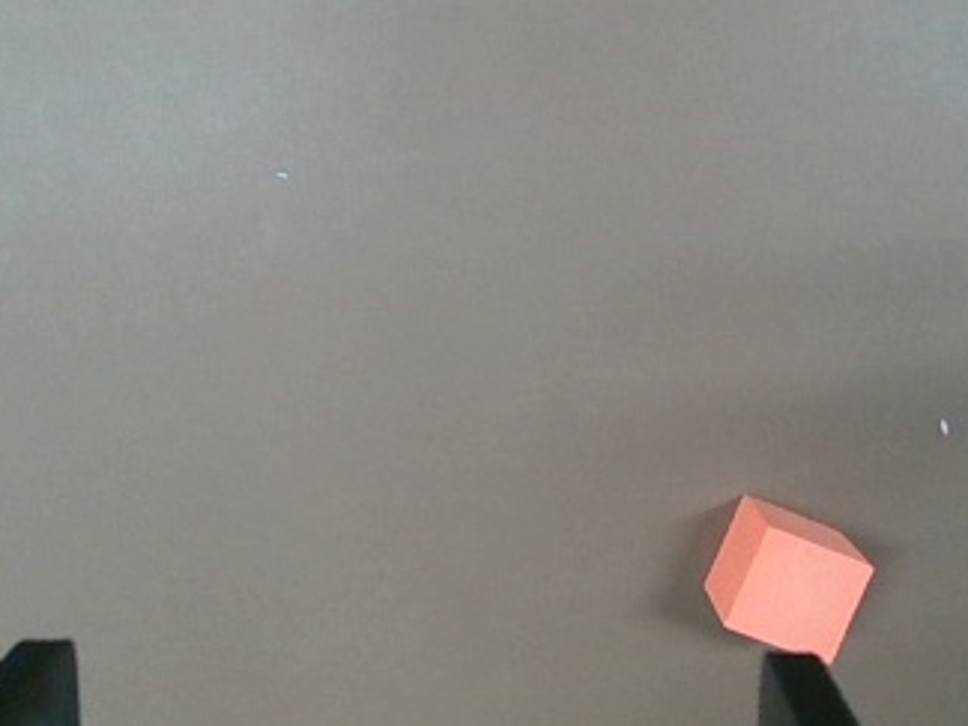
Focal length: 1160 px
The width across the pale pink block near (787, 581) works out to 76 millimeters.
